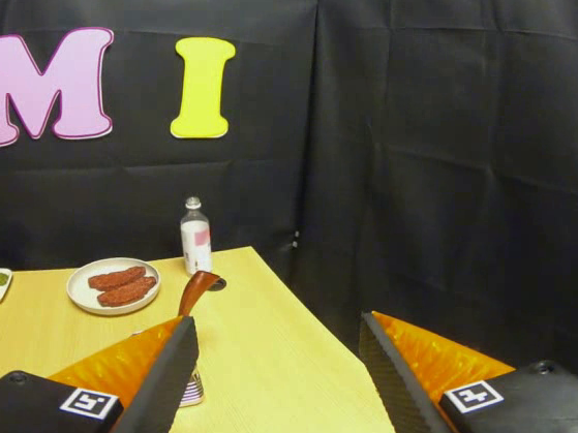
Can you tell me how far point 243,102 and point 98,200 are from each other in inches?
20.46

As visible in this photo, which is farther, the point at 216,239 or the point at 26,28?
the point at 216,239

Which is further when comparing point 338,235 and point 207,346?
point 338,235

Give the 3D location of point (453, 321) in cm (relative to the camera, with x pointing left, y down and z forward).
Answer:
(-45.8, 34.9, 81.1)

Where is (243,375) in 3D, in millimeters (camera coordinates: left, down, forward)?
(64, 275, 446)

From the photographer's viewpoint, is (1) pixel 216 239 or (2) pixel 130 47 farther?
(1) pixel 216 239

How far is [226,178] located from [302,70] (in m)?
0.47

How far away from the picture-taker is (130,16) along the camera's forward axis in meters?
0.63

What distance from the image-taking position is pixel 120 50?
2.142 ft

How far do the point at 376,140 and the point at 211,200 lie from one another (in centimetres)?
52.4

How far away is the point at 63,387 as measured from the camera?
2.71 inches

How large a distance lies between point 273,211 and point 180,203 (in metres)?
0.33

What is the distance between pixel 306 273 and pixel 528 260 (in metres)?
0.77

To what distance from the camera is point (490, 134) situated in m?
0.67

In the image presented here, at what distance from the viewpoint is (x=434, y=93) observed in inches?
29.35

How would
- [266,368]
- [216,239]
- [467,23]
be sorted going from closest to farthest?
[266,368], [467,23], [216,239]

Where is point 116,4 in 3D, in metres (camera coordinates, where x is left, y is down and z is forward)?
(0.440, -0.594, 0.590)

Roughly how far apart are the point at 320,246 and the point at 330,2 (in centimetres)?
96.1

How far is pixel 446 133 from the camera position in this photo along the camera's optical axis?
0.75 meters

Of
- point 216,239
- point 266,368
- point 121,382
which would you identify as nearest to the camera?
point 121,382

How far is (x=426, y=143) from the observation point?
79.6 centimetres

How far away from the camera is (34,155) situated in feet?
2.05

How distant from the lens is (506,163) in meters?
0.65
